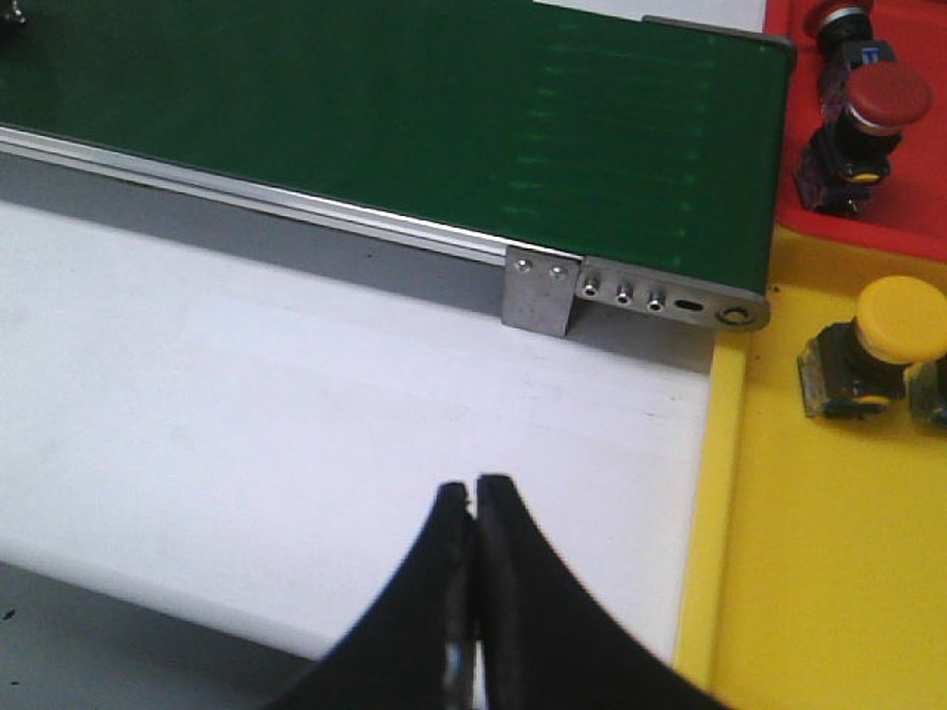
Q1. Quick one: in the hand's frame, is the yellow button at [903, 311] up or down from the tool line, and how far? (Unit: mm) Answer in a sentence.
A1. For the arm to point straight at the yellow button at [903, 311], its up/down shift in the tool frame is 21 mm down.

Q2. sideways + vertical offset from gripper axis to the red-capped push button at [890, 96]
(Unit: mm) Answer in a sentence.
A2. The sideways and vertical offset from the gripper's axis to the red-capped push button at [890, 96] is 191 mm right and 56 mm up.

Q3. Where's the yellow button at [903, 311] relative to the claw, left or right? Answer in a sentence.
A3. Horizontally, the yellow button at [903, 311] is offset from the gripper to the right.

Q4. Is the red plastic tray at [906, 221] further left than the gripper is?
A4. No

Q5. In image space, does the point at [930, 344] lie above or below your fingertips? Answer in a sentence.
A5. In the shot, the point at [930, 344] is above the fingertips.

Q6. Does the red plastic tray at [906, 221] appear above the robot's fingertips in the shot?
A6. Yes.

